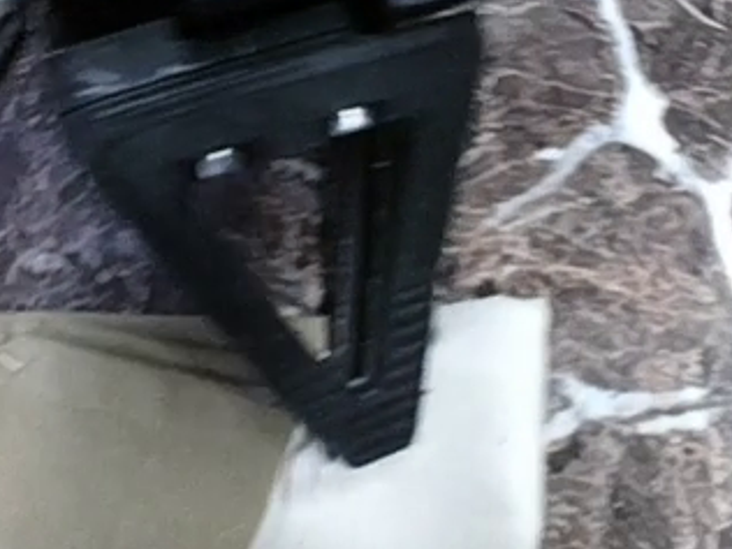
(1) What's the distance from my viewpoint to the spot at [452, 93]?
Solution: Approx. 0.121 m
(2) What's the distance from my viewpoint to the spot at [313, 397]?
Solution: Approx. 0.135 m
(3) What's the distance from my viewpoint to the spot at [494, 411]?
Solution: Approx. 0.158 m
(4) What's the distance from my viewpoint to the spot at [140, 406]?
Solution: Approx. 0.181 m
(5) What's the distance from my viewpoint to the spot at [195, 506]?
Solution: Approx. 0.171 m
